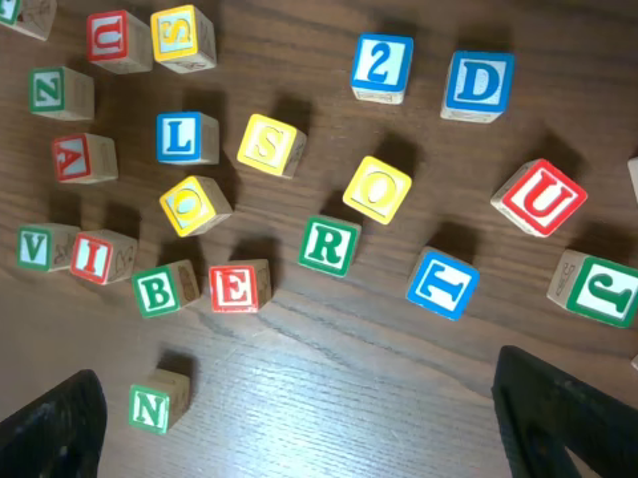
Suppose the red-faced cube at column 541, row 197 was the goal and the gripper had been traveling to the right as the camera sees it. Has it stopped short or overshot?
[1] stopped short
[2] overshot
1
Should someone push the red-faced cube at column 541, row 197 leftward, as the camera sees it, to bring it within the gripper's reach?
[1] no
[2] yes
2
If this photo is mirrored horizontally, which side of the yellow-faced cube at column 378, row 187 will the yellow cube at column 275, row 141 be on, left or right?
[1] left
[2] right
2
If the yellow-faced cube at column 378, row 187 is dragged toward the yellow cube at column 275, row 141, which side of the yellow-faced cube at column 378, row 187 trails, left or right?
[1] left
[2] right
2
